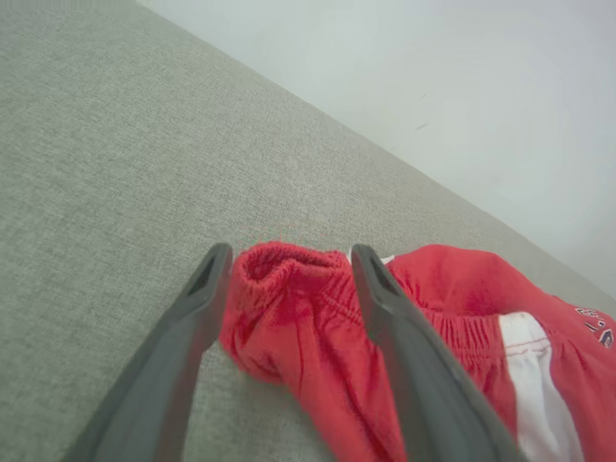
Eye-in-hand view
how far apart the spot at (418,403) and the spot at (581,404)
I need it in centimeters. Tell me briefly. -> The distance of the spot at (418,403) from the spot at (581,404) is about 11.6 cm.
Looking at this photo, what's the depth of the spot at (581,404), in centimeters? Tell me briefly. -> Measured from the camera, the spot at (581,404) is 13.1 cm away.
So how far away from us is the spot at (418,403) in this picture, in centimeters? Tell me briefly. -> Along the camera's viewing axis, the spot at (418,403) is 6.4 cm out.
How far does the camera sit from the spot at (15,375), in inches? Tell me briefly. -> The spot at (15,375) has a depth from the camera of 3.5 in.
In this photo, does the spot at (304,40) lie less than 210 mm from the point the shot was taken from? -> Nope.
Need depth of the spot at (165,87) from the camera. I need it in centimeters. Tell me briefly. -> The distance between the lens and the spot at (165,87) is 20.5 cm.
